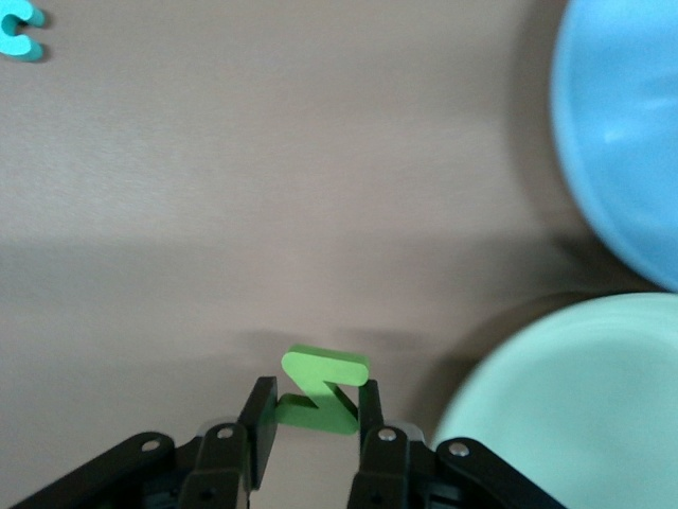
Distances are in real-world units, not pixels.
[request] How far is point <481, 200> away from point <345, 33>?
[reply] Roughly 9.6 cm
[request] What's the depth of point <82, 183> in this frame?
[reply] Roughly 18.4 cm
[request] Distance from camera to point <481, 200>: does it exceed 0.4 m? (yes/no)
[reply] No
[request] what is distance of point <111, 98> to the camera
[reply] Roughly 18.0 cm
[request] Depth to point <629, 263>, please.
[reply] Roughly 17.7 cm
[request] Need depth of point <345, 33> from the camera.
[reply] Roughly 17.9 cm
